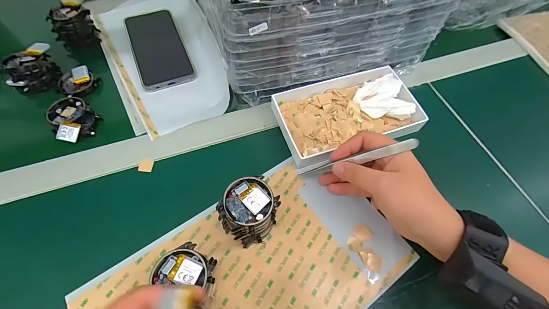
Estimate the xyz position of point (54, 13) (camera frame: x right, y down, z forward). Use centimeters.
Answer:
(-31.9, -20.5, 39.8)

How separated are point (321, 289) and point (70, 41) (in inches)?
19.52

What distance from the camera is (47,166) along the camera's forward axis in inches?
13.16

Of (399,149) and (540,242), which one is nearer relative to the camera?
(399,149)

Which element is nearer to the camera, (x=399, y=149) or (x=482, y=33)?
(x=399, y=149)

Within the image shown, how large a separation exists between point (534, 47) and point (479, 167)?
25.4cm

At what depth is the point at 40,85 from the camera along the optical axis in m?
0.372

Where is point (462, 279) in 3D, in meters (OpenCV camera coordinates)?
(0.133, 0.089, 0.195)

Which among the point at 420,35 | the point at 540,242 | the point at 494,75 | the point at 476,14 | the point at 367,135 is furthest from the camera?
the point at 494,75

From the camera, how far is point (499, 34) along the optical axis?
48.4cm

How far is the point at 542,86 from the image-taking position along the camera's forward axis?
0.431 metres

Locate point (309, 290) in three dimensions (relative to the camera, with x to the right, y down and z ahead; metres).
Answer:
(0.033, 0.131, 0.263)

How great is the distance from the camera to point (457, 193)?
1.306 ft

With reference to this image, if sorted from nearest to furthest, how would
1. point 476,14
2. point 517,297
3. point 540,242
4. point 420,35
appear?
point 517,297, point 540,242, point 420,35, point 476,14

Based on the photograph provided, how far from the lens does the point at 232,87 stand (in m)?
0.355

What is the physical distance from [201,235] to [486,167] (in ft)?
1.187

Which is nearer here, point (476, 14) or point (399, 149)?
point (399, 149)

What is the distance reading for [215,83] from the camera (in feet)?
1.293

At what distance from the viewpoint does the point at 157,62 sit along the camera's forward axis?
410 millimetres

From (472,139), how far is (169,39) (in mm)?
463

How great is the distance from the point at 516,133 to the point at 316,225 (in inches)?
16.55

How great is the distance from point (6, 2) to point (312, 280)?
0.777m

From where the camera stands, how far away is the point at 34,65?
0.358m
